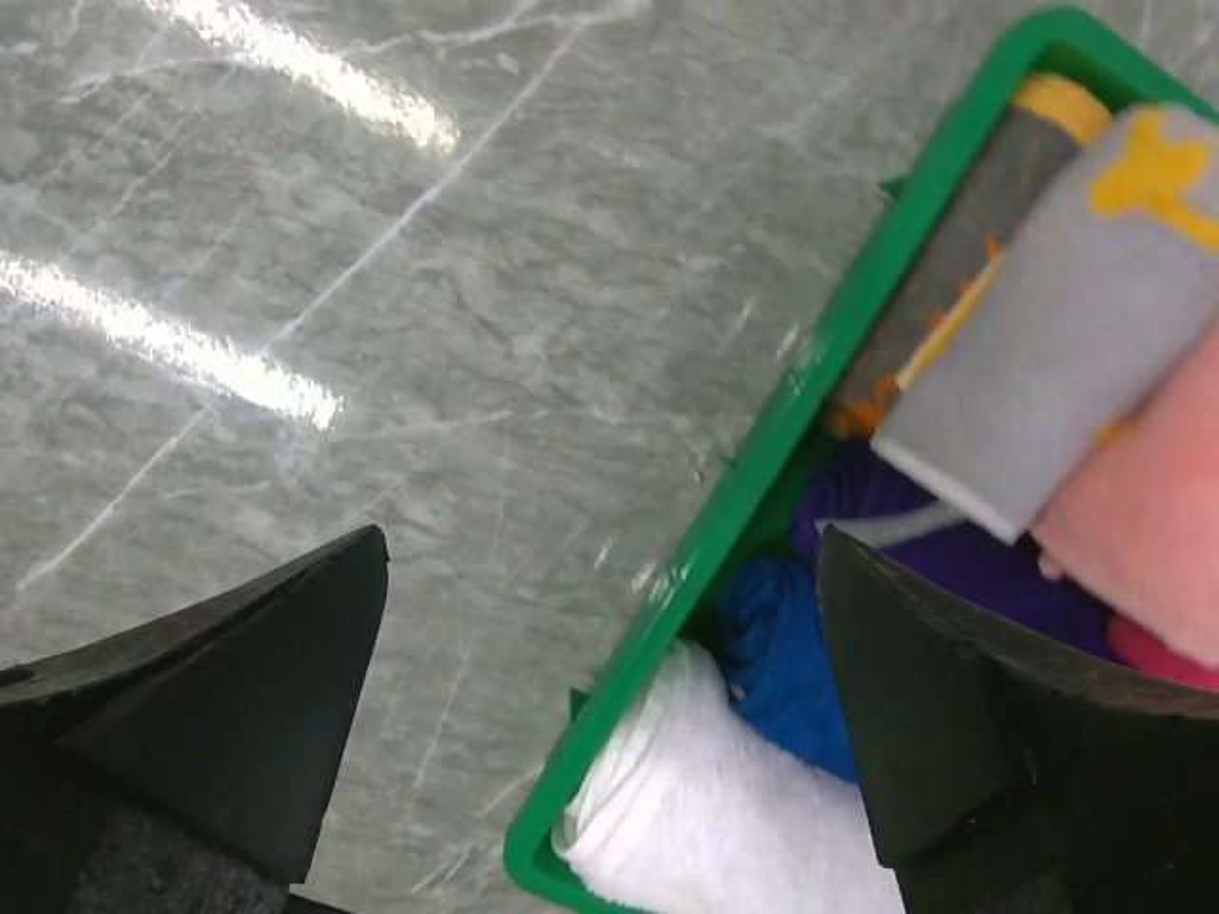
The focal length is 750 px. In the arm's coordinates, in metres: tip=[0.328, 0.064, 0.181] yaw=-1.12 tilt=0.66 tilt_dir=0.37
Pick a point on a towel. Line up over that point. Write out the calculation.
Towel: at (772, 646)
Going straight down, the gripper lands at: (591, 407)
Offset right in the image ≈ 0.068 m
Offset up in the image ≈ -0.082 m
Image right, in the arm's axes = (cos(yaw), sin(yaw)) = (cos(-1.12), sin(-1.12)) = (0.436, -0.900)
Image up, in the arm's axes = (-sin(yaw), cos(yaw)) = (0.900, 0.436)
Move = offset right × image right + offset up × image up = 0.068 × (0.436, -0.900) + (-0.082) × (0.900, 0.436) = (-0.044, -0.097) m
New position = tip + move = (0.328, 0.064) + (-0.044, -0.097) = (0.284, -0.033) m
Length of the move = √((-0.044)² + (-0.097)²) = 0.107 m
Already lined up (within 0.02 m)? 0.107 ≥ 0.02, so no
